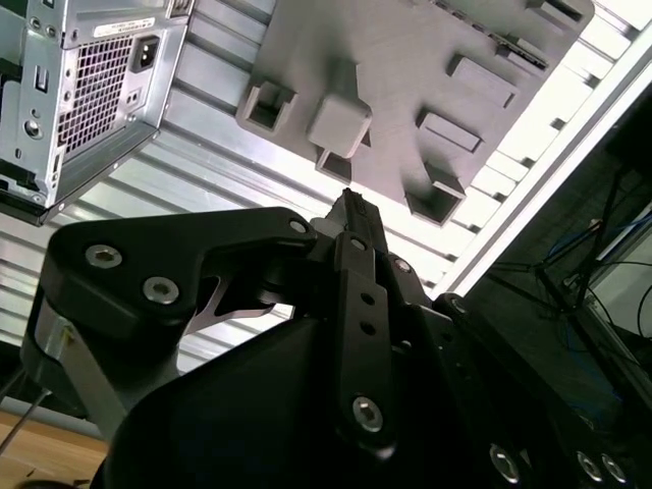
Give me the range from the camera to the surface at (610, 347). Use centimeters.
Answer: 113.7 cm.
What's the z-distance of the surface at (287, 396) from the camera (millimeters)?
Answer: 68 mm.
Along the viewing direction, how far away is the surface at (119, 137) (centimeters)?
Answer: 31.2 cm.
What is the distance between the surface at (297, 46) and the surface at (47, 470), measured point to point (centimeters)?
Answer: 105.4 cm.
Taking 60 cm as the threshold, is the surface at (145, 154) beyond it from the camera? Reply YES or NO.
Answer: NO.
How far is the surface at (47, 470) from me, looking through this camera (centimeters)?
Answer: 88.5 cm.
